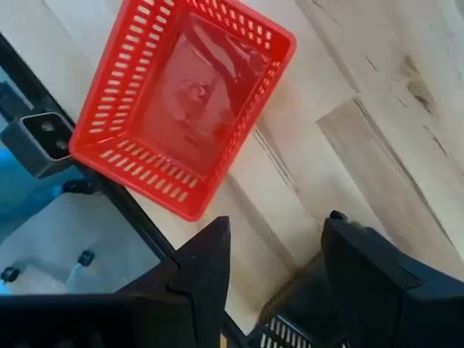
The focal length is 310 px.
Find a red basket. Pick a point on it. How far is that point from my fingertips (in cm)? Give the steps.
Where the fingertips would meet: at (277, 228), depth ≈ 10.9 cm
Red basket: at (198, 53), depth ≈ 25.9 cm
Forward = object depth − fingertip depth = 25.9 − 10.9 = 15.0 cm
Right of the fingertips ≈ -5.1 cm
Down from the fingertips ≈ -11.9 cm
Distance = √(forward² + right² + down²) = √(15.0² + (-5.1)² + (-11.9)²) = 19.8 cm
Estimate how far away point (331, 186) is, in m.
0.28
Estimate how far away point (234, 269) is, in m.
0.32
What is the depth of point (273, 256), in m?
0.31
